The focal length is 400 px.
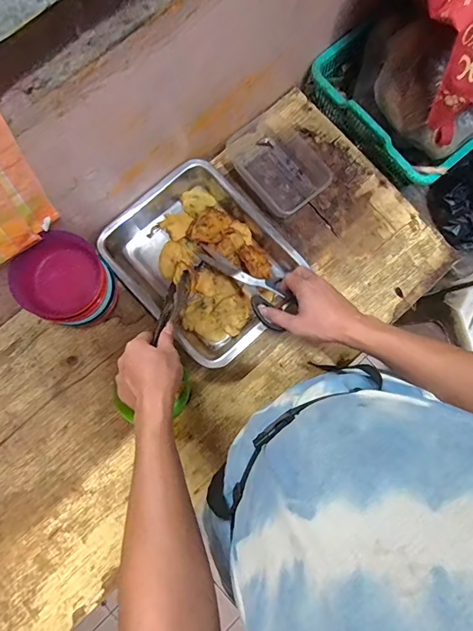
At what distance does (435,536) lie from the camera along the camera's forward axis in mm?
210

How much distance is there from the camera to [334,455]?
31.6 cm

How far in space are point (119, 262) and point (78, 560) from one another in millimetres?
472

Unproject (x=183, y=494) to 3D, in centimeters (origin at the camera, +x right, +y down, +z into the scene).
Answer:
(-5.5, 18.5, 41.2)

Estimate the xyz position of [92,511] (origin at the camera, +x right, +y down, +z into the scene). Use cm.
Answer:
(-22.7, 30.8, 62.6)

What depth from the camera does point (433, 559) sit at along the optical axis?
0.199m

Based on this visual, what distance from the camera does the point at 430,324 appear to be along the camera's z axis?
40.10 inches

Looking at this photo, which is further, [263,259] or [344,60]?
[344,60]

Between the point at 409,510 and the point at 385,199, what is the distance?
24.17 inches

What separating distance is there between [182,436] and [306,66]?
68.9 centimetres

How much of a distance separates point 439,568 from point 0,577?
678 millimetres

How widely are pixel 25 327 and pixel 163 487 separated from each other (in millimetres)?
423

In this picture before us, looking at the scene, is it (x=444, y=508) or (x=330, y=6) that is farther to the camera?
(x=330, y=6)

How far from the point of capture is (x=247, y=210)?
680 millimetres

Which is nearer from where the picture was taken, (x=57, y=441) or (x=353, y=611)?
(x=353, y=611)

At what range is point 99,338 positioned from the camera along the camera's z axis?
26.49 inches

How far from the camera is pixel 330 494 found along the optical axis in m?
0.281

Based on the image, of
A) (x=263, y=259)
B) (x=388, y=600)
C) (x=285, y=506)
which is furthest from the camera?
(x=263, y=259)

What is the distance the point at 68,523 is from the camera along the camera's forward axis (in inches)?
24.59

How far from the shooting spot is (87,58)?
0.385 m

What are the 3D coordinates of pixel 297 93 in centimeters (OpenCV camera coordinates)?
(11.3, -41.1, 73.9)

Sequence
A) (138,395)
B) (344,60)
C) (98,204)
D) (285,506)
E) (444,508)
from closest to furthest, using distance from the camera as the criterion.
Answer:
(444,508)
(285,506)
(138,395)
(98,204)
(344,60)

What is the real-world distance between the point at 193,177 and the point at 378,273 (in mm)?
367
